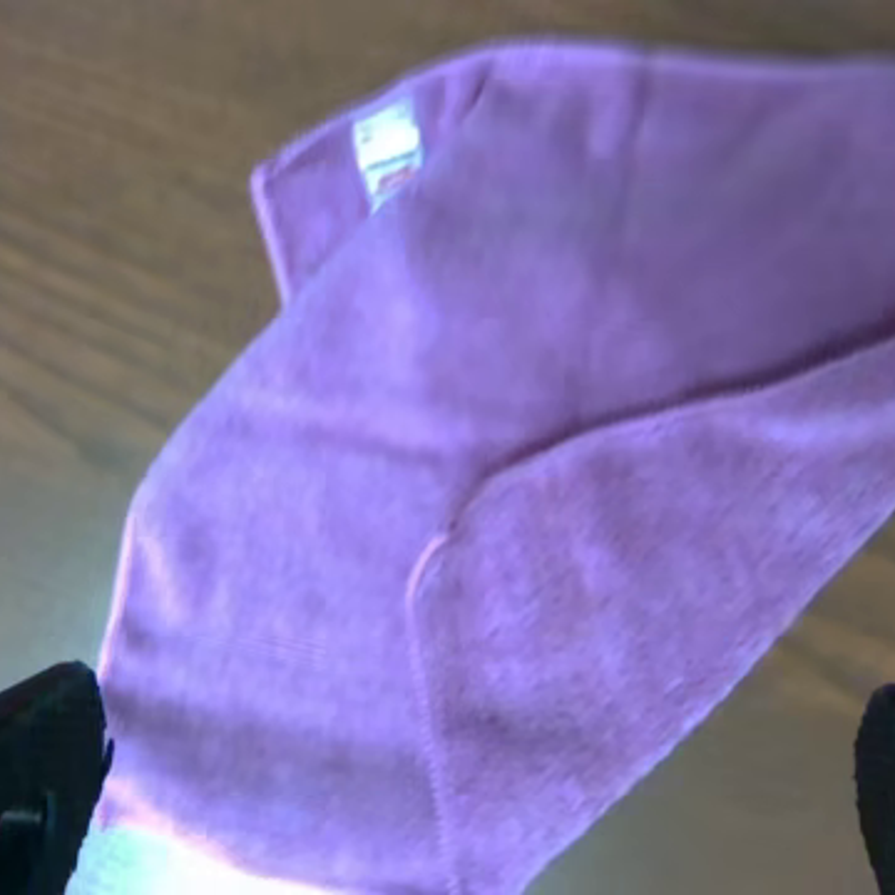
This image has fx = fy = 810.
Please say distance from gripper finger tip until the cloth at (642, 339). 7.4in
